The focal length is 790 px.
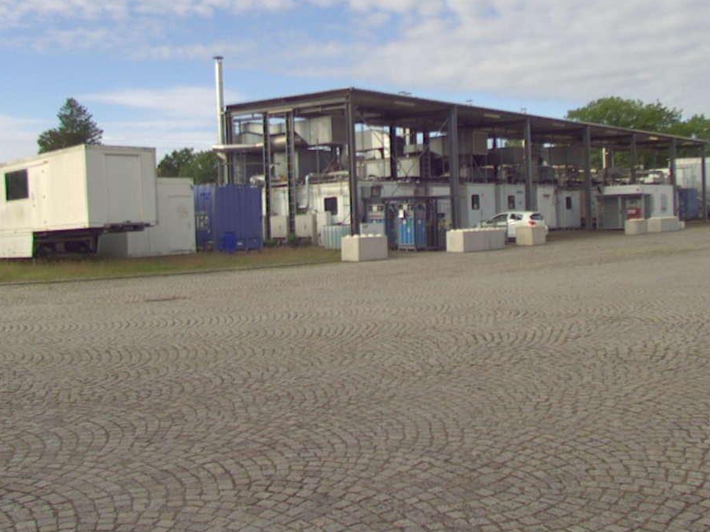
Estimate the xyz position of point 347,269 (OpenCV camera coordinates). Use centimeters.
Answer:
(-24, 9, 2331)

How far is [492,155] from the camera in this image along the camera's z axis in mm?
49461

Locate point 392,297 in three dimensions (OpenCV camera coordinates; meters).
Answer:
(0.61, 0.51, 13.32)

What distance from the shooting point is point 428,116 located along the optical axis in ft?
133

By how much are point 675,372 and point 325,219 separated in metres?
28.1

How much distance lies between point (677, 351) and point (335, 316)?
15.6ft

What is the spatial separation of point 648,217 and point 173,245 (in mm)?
33225

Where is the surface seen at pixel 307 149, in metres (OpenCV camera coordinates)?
(-2.31, -5.45, 37.71)

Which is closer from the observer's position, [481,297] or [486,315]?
[486,315]

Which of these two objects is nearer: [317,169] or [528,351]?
[528,351]

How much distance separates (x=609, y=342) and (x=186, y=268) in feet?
57.2

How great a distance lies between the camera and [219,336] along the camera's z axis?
998 centimetres

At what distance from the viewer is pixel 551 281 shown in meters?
15.5

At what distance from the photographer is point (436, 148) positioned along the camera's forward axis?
46.3 meters

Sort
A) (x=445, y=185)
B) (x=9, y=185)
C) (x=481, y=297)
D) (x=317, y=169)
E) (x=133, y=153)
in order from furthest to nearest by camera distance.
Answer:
(x=445, y=185) > (x=317, y=169) > (x=9, y=185) > (x=133, y=153) > (x=481, y=297)

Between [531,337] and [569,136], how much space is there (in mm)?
55822

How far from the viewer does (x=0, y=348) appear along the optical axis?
9.72 metres

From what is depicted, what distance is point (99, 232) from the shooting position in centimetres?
2389

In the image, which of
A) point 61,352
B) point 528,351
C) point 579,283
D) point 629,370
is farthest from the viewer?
point 579,283

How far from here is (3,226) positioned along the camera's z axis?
27.2 meters

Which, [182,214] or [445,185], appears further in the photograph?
[445,185]

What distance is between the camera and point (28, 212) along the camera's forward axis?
2579 cm

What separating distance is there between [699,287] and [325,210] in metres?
23.7
